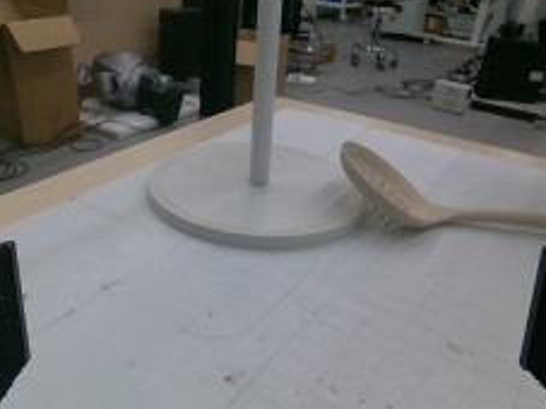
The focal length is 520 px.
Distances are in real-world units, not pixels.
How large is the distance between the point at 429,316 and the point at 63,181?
0.353 metres

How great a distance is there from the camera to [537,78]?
303.2 cm

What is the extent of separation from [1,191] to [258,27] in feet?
5.452

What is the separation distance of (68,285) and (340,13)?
4.372 metres

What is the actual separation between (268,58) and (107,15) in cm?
278.0

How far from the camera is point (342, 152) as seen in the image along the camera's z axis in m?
0.471

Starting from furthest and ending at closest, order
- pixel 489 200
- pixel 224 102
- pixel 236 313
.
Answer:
pixel 224 102, pixel 489 200, pixel 236 313

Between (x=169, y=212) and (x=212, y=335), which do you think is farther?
(x=169, y=212)

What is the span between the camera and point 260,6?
43.7 cm

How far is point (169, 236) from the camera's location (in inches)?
16.68

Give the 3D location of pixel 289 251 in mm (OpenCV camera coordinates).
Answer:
(12, 38, 421)

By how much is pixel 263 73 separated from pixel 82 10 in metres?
2.672

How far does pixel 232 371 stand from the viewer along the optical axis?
11.67 inches

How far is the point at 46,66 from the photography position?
2.121 metres

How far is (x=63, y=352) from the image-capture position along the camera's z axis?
11.61 inches

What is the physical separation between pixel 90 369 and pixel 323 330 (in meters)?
0.147

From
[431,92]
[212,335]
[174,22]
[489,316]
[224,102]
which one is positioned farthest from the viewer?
[431,92]

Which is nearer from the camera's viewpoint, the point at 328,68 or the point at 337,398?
the point at 337,398

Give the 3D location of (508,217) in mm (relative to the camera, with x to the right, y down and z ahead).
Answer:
(212, 13, 496)

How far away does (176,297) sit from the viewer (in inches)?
13.90

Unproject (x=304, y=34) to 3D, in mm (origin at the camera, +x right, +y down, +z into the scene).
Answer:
(220, -1256, 4004)

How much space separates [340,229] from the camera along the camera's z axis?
1.449 ft

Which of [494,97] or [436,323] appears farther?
[494,97]
